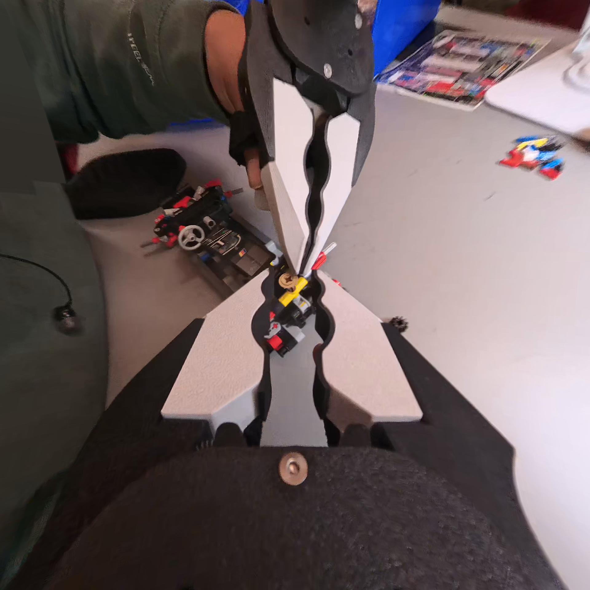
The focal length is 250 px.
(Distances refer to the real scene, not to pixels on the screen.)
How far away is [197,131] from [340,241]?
13.68 inches

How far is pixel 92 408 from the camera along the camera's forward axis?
7.51 inches

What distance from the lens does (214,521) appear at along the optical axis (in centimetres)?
4.3

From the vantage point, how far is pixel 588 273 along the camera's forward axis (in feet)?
0.62

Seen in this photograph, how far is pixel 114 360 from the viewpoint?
226mm

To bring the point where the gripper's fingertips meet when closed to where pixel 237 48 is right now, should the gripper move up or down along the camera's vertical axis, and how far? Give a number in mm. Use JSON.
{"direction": "up", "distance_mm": 148}

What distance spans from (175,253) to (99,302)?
87 mm

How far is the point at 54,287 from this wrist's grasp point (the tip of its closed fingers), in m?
0.21

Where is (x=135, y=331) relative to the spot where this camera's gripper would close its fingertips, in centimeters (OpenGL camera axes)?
(-15.3, -5.0, -8.5)

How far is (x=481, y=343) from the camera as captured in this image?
0.587ft

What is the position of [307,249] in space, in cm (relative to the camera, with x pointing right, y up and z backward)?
(0.8, 2.7, -15.1)

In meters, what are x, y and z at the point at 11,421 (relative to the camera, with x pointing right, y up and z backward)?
(-0.171, -0.076, -0.149)

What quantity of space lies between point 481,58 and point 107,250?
0.59 m

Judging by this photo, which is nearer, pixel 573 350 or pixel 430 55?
pixel 573 350

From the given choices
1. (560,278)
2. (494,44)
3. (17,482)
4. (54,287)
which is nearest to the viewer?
(17,482)

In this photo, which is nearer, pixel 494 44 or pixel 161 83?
pixel 161 83

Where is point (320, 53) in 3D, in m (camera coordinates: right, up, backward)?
(0.014, 0.132, -0.136)

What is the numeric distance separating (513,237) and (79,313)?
0.39 m

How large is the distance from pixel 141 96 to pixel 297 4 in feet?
0.64

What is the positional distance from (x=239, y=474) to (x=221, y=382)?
27 mm

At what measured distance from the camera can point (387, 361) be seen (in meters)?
0.08

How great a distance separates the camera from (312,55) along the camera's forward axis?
133 mm

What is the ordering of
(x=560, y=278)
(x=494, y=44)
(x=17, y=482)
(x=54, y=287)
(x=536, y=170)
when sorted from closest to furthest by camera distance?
(x=17, y=482) → (x=560, y=278) → (x=54, y=287) → (x=536, y=170) → (x=494, y=44)

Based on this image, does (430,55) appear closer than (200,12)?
No

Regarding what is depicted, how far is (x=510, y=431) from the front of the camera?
15.2 centimetres

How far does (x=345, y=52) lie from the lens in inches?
5.65

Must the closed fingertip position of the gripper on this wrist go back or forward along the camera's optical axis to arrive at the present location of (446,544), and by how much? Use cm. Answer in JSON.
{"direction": "back", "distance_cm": 11.2}
